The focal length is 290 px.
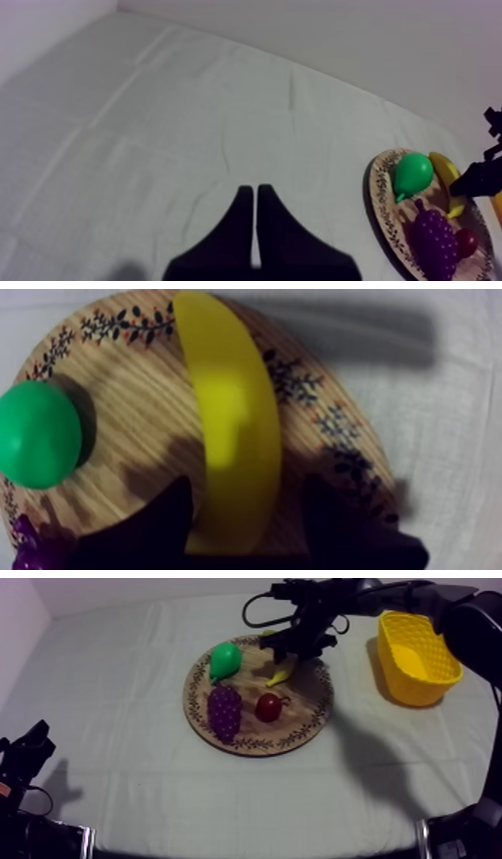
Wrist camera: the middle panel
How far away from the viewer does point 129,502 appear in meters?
0.16

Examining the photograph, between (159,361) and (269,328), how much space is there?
0.202 ft

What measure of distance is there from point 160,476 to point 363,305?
0.15 meters

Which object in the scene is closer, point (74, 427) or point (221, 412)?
point (221, 412)

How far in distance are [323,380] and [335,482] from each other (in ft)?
0.16

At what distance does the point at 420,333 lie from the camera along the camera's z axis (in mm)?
136

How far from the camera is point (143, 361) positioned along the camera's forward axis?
0.15 metres

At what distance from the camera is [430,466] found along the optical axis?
0.465ft

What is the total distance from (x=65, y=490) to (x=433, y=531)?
24.5cm

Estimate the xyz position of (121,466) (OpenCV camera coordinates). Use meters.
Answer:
(-0.084, 0.021, 0.161)

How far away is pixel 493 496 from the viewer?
0.14m

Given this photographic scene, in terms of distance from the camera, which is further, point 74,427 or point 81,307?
point 81,307

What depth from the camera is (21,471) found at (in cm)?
11.3

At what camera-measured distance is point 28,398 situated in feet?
0.38

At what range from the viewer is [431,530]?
0.14m

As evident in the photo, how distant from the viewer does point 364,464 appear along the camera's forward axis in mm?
132

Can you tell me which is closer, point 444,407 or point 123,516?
point 444,407

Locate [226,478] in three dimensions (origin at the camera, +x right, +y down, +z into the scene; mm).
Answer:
(-13, 18, 110)

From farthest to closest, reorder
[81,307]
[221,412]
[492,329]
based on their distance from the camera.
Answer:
[81,307]
[492,329]
[221,412]

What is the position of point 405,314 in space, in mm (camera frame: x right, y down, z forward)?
(80, -64, 136)

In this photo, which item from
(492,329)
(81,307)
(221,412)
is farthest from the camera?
(81,307)

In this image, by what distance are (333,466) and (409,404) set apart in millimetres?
55
